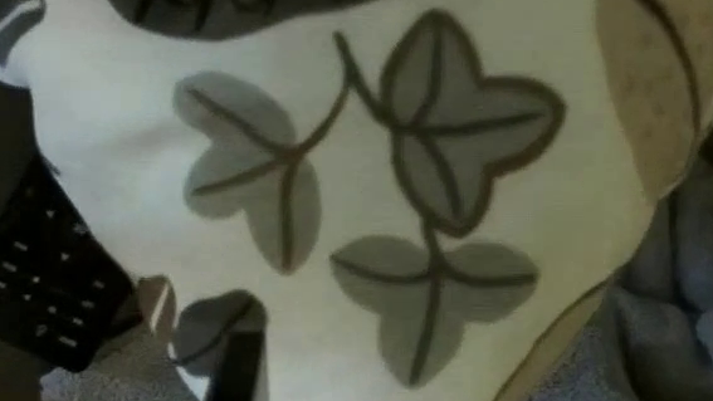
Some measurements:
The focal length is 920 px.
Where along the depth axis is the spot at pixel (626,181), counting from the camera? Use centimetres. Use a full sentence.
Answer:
In camera coordinates, the spot at pixel (626,181) has a depth of 20.8 centimetres.
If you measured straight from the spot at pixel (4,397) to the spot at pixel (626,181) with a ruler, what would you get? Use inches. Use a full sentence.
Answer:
The actual distance between the spot at pixel (4,397) and the spot at pixel (626,181) is close to 10.9 inches.
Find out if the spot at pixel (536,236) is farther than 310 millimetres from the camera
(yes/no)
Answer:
no
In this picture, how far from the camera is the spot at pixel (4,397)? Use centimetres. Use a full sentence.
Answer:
Looking through the camera, the spot at pixel (4,397) is about 37.3 centimetres away.
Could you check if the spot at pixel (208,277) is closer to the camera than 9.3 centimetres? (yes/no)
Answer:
no
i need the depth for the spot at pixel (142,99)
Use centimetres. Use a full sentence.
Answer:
The spot at pixel (142,99) lies at roughly 21.1 centimetres from the camera.
